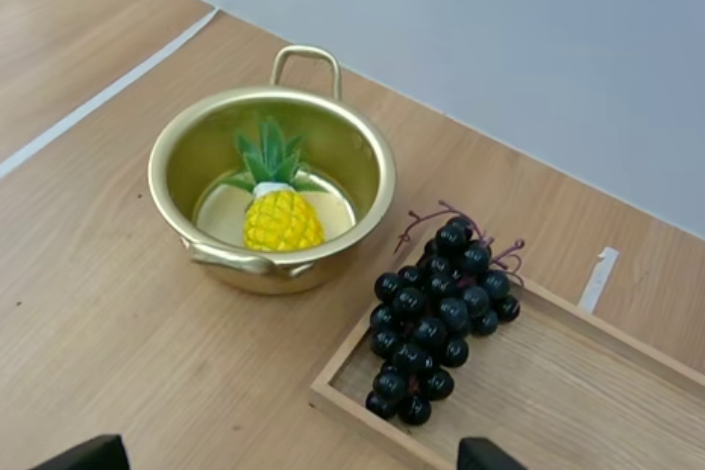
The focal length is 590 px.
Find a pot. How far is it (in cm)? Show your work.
Position in the image: (347, 150)
Edge pixels: (221, 93), (335, 275)
Span in the image = √((335 − 221)² + (275 − 93)²) = 215 px
Real span ≈ 16.1 cm
Distance = focal length × real span ÷ span in the image = 590 × 16.1 ÷ 215 = 44.2 cm
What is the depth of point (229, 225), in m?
0.444
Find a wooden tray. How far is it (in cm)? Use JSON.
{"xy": [637, 435], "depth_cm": 38.6}
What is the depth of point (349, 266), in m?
0.445
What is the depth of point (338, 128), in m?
0.440
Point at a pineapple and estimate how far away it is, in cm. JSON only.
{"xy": [281, 216], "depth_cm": 39.6}
